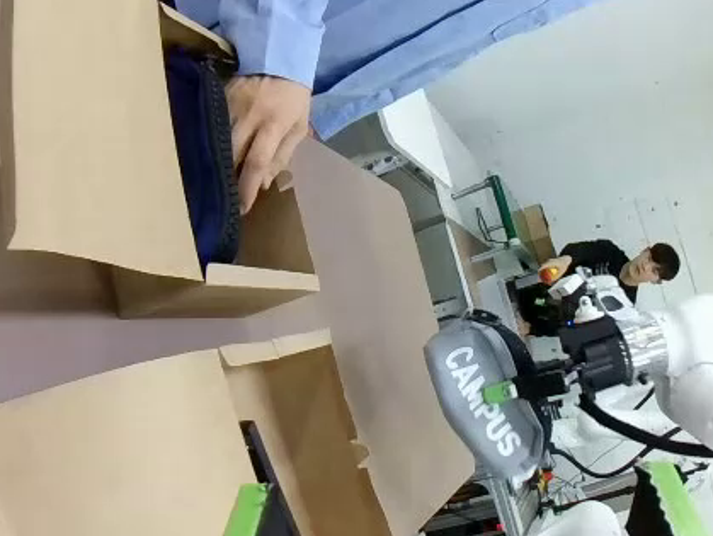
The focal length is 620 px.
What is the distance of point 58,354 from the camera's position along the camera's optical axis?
380mm

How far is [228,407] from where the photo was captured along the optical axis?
0.395 meters

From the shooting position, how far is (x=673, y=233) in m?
3.132

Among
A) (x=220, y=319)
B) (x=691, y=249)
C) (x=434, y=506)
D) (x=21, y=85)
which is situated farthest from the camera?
(x=691, y=249)

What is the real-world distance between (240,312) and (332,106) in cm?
43.9

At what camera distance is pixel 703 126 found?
3.136 meters

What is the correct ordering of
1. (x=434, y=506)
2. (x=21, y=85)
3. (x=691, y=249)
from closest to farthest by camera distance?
(x=21, y=85) < (x=434, y=506) < (x=691, y=249)

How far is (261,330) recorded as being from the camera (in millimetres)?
625

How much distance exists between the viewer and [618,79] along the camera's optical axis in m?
3.103

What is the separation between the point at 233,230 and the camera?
46.7cm

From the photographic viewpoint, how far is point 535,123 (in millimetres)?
3478

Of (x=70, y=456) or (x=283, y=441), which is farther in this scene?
(x=283, y=441)

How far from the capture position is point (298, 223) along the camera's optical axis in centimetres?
59.4

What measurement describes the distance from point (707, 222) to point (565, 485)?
1770 millimetres

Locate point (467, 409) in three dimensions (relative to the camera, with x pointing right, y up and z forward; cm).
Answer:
(12.6, -16.2, 68.7)

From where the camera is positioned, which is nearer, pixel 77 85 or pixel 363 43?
pixel 77 85

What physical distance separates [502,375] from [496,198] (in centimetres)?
144.4

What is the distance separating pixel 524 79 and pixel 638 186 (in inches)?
35.61

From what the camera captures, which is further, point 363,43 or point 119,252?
point 363,43

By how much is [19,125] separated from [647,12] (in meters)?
3.047

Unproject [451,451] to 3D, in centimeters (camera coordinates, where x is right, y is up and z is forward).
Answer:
(16.5, -32.4, 104.6)

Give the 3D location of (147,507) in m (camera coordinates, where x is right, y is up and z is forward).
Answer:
(-0.117, -0.127, 0.306)

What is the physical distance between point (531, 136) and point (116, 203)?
3.435m
